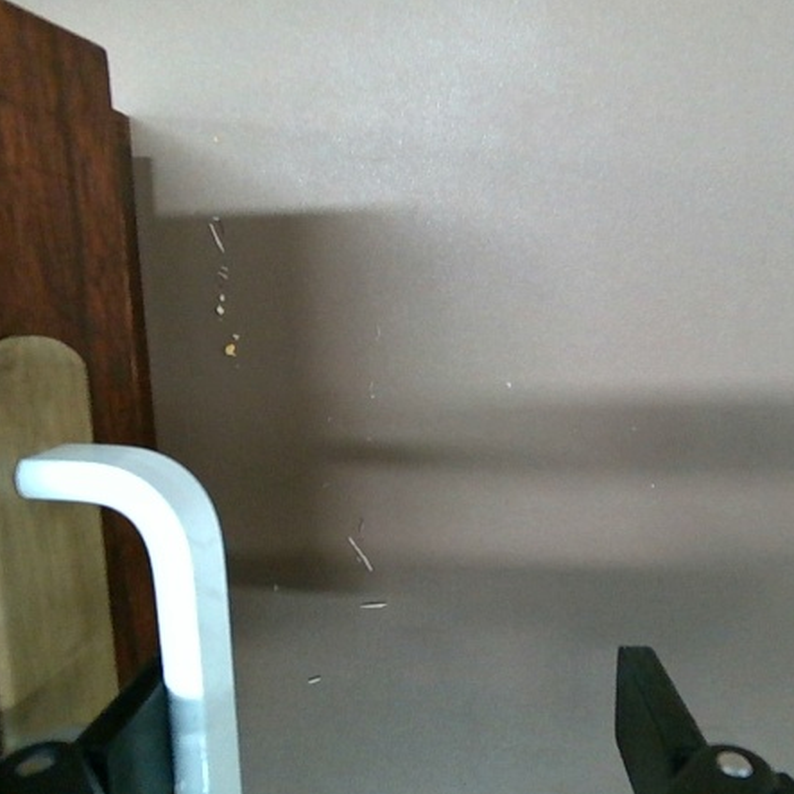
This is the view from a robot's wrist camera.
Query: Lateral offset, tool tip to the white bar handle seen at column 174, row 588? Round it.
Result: 4 centimetres left
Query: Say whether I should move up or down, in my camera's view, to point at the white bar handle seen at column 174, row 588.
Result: up
